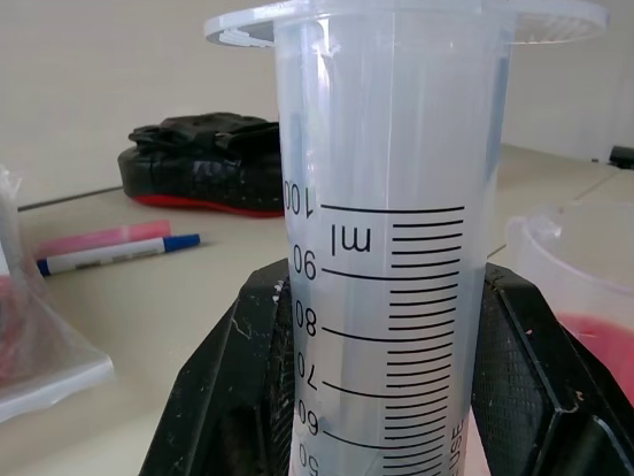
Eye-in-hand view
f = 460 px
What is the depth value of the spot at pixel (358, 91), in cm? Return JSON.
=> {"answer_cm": 6.3}
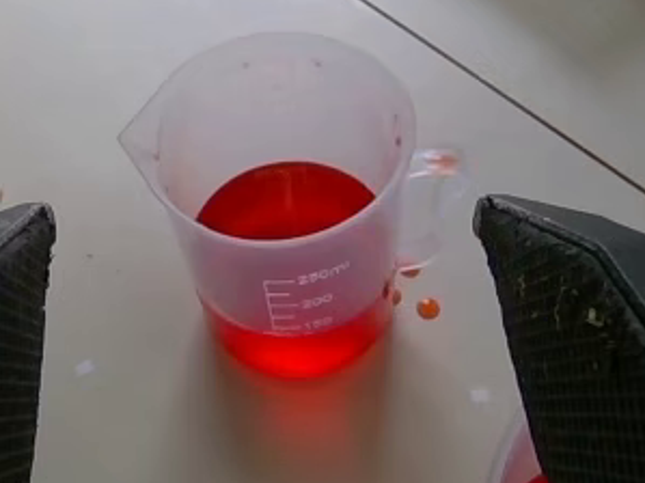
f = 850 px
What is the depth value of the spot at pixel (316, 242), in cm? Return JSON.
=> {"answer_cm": 21.6}
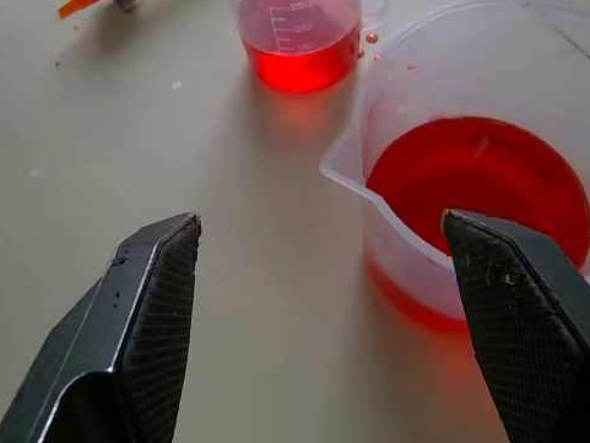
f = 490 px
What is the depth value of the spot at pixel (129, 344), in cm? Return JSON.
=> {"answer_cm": 6.1}
